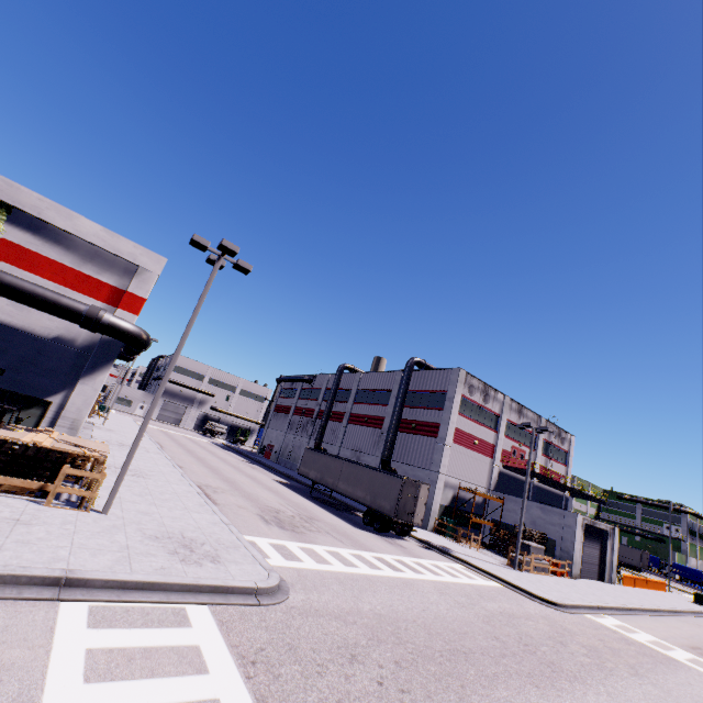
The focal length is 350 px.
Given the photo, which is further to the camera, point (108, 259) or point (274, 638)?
point (108, 259)

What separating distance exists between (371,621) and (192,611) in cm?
502

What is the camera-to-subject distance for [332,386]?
159ft

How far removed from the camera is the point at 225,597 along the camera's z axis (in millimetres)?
8656

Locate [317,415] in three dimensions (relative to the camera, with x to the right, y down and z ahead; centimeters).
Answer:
(-495, 949, 5191)

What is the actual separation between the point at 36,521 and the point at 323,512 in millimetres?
18705

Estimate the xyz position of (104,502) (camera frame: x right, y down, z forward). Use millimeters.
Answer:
(-8622, 5280, 12289)

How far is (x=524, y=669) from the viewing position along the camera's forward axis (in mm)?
9836

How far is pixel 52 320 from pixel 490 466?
36.8 meters

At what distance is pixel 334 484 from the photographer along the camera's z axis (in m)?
30.0

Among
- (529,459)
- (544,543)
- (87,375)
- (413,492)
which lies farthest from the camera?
(544,543)

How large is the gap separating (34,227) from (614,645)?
102 feet

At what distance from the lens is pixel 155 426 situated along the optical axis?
58781mm

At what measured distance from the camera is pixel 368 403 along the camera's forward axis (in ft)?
143

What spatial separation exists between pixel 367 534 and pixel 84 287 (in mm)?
20862

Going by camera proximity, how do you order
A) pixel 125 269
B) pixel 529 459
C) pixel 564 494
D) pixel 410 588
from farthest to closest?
pixel 564 494 > pixel 529 459 > pixel 125 269 > pixel 410 588

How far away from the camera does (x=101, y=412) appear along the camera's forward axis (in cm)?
5094

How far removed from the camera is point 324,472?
3194 centimetres

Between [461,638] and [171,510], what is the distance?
1112cm

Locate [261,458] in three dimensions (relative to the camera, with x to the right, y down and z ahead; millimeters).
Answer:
(-14231, 17024, 55875)

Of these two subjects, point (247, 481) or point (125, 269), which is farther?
point (247, 481)

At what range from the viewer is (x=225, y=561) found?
1030cm

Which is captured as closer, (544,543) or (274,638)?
(274,638)
